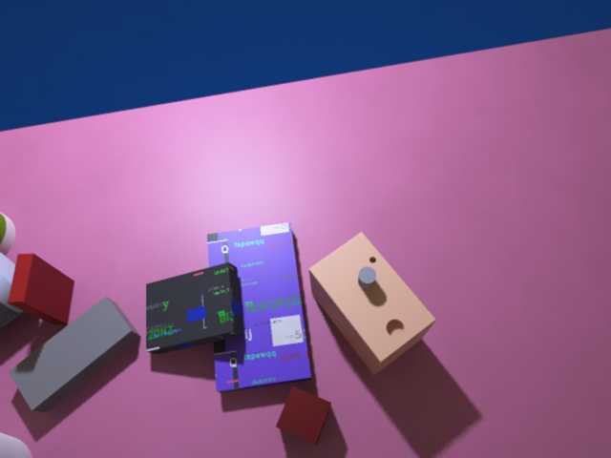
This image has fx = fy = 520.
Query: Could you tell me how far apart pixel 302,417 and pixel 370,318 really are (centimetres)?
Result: approx. 9 cm
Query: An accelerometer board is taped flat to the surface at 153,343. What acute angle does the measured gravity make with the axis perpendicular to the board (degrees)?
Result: approx. 18°
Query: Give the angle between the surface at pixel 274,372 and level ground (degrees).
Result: approx. 0°
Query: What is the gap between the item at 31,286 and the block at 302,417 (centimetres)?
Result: approx. 20 cm
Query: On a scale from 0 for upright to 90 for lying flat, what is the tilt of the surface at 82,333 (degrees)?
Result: approx. 90°
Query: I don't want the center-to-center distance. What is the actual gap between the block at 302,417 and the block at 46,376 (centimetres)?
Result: approx. 14 cm
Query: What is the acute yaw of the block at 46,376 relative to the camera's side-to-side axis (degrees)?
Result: approx. 41°
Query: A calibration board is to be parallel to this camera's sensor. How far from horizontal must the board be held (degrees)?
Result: approx. 24°
